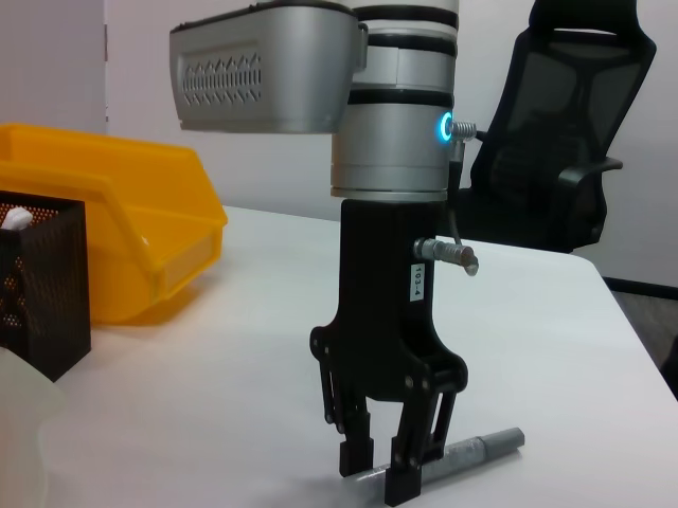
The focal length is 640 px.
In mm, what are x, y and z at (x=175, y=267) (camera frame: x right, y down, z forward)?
(-119, 8, 492)

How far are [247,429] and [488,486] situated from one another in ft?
0.466

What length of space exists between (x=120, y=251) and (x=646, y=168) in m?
2.570

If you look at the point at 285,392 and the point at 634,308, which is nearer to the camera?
the point at 285,392

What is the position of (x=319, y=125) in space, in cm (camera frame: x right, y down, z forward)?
(-0.4, -4.8, 23.8)

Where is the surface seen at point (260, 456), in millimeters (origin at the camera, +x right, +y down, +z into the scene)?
(-40, 113, 365)

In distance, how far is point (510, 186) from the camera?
7.325 ft

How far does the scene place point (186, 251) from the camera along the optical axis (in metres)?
0.509

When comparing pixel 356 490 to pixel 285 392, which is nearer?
pixel 356 490

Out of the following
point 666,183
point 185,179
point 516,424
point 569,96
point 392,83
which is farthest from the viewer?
point 666,183

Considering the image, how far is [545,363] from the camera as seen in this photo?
1.655ft

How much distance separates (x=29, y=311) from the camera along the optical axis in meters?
0.379

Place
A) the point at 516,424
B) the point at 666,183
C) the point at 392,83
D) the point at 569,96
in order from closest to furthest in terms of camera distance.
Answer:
the point at 392,83
the point at 516,424
the point at 569,96
the point at 666,183

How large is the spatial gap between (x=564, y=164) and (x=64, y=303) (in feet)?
6.467

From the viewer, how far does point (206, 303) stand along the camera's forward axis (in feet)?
1.807

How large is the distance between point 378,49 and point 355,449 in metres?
0.196

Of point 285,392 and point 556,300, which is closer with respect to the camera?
point 285,392

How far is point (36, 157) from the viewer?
596 millimetres

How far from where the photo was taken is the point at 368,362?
0.296 meters

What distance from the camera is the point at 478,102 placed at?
248.3 cm

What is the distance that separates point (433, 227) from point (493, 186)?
2.069 meters

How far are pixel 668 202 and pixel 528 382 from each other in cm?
249.5

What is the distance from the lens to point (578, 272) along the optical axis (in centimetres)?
71.5
